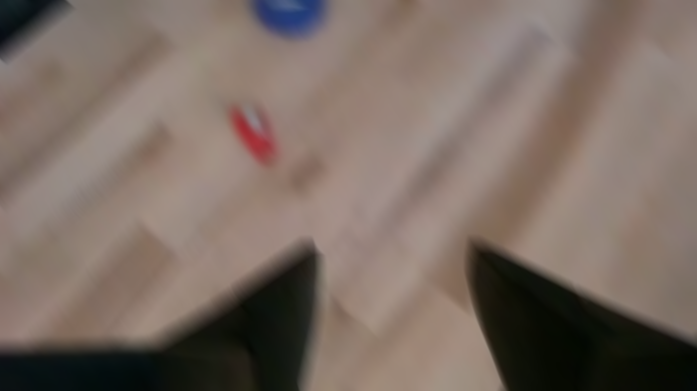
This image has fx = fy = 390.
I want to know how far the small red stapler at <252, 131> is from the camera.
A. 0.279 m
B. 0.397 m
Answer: A.
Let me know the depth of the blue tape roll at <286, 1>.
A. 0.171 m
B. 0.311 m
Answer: B.
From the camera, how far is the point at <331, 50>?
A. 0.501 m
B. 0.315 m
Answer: B.
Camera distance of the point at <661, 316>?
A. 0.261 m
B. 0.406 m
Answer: A.
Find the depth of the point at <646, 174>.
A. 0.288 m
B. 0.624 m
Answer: A.
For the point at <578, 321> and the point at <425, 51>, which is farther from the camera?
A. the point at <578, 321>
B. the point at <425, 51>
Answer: B.
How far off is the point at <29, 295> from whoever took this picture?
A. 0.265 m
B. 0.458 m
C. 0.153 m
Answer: A.
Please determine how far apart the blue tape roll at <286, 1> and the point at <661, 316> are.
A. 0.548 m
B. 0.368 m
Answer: B.
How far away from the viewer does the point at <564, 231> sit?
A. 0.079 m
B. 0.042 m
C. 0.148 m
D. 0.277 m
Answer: D.
